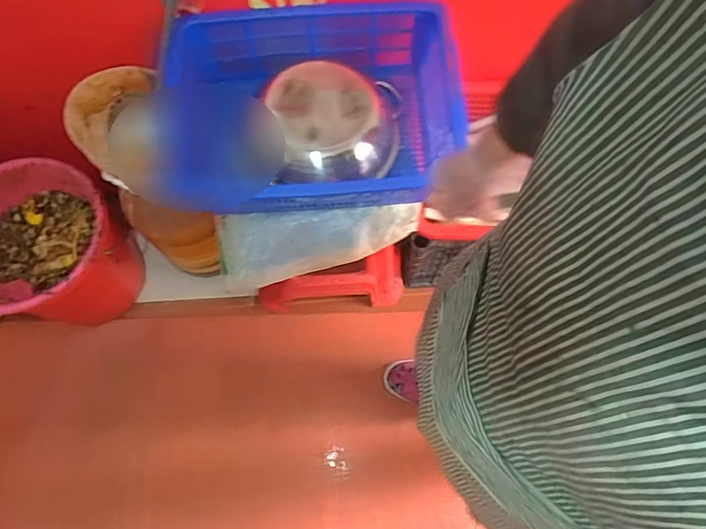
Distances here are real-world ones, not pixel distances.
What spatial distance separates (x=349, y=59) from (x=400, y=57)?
0.331 feet

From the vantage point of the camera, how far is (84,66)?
1092 millimetres

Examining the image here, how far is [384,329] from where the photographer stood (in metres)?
1.40

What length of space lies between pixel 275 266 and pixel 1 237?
0.78 m

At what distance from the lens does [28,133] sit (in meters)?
1.20

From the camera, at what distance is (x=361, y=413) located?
4.354 ft

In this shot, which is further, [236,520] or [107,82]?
[236,520]

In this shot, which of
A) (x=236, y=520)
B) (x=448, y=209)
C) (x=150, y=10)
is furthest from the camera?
(x=236, y=520)

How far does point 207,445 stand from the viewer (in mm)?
1299

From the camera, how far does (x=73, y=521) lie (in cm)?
126.7

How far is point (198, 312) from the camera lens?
143.1 cm

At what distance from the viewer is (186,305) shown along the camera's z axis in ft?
4.74

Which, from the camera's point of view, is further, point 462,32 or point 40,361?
point 40,361

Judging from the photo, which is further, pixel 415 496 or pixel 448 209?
pixel 415 496

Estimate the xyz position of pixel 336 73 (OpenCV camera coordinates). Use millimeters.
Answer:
(-30, -342, 931)

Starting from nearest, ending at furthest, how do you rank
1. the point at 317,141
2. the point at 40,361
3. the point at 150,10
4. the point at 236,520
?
the point at 317,141
the point at 150,10
the point at 236,520
the point at 40,361

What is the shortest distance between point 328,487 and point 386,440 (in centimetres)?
19.1

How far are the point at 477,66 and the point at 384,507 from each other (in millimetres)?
1036

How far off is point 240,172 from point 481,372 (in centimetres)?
74.7

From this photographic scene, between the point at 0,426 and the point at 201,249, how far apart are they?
78.4 cm

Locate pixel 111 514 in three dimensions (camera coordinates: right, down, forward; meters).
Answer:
(-0.623, 0.645, 1.267)

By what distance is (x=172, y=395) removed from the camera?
1348 millimetres

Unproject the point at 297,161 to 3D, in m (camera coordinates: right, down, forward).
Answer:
(-0.099, -0.182, 0.907)
